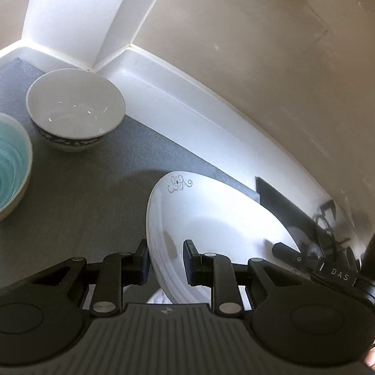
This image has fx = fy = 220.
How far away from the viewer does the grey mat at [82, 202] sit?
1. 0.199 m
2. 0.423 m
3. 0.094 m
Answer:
1
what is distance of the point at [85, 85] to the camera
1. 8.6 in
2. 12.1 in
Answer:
1
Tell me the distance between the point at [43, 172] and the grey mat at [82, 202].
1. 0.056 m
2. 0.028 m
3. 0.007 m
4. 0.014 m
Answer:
1
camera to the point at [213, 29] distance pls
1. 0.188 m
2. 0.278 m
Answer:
2
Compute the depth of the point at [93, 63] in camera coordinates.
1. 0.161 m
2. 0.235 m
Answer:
2
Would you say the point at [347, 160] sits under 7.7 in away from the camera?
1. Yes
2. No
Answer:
2
